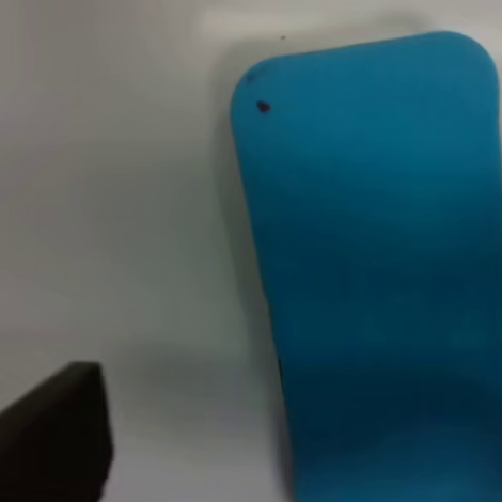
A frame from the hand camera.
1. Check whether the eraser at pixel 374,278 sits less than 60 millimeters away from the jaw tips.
Yes
